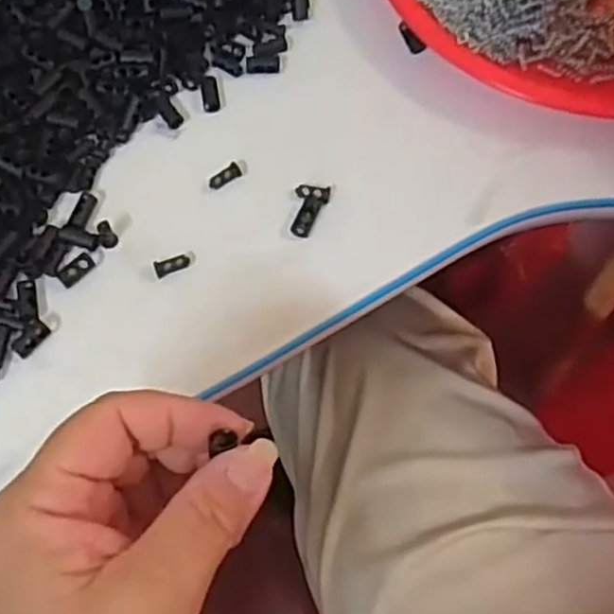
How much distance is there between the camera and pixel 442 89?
38.9 cm

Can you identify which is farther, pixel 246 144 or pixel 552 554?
pixel 552 554

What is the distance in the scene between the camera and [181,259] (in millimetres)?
343

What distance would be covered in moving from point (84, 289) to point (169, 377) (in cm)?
6.0

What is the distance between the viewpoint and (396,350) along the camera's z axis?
482mm

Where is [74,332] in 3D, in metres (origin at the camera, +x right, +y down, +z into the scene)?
(-0.106, 0.012, 0.329)

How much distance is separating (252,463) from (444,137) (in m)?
0.221

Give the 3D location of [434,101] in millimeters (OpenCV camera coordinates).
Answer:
(64, -105, 386)

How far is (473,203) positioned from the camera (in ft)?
1.198

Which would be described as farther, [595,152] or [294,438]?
[294,438]

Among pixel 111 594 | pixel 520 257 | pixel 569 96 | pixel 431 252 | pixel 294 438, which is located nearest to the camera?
pixel 111 594

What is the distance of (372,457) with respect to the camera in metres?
0.455

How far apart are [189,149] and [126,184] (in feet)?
0.123

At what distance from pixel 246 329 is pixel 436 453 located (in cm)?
16.9

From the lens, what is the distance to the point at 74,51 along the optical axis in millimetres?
373

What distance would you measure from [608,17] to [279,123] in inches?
7.18

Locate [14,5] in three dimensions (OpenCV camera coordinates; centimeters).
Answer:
(-15.9, -16.5, 38.3)

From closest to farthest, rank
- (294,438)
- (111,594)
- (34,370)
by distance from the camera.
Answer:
1. (111,594)
2. (34,370)
3. (294,438)

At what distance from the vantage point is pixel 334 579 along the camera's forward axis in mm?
446

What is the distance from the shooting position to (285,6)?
1.325ft

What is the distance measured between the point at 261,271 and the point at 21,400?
0.402 feet

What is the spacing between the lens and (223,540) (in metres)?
0.210

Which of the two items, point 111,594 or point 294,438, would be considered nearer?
point 111,594
